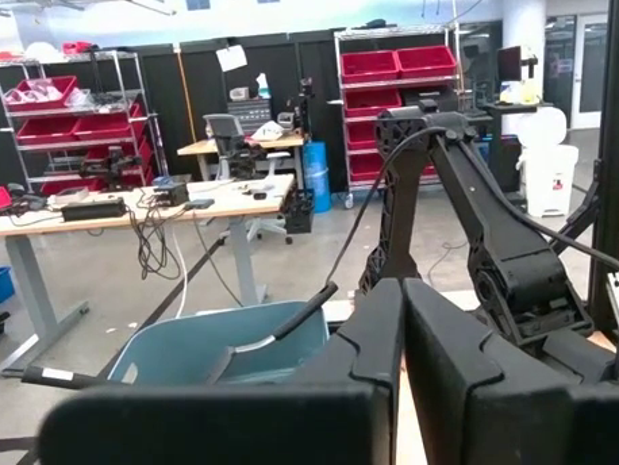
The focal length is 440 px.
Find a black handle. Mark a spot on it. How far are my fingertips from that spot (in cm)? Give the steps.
Where the fingertips would meet: at (402, 302), depth: about 11.0 cm
Black handle: at (314, 303), depth: about 65.4 cm
Forward = object depth - fingertip depth = 65.4 - 11.0 = 54.4 cm
Right of the fingertips: about -8.1 cm
Down from the fingertips: about 9.7 cm
Total distance = sqrt(forward^2 + right^2 + down^2) = sqrt(54.4^2 + (-8.1)^2 + 9.7^2) = 55.8 cm
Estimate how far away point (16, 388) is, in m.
2.150
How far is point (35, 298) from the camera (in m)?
2.478
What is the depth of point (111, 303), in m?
2.965
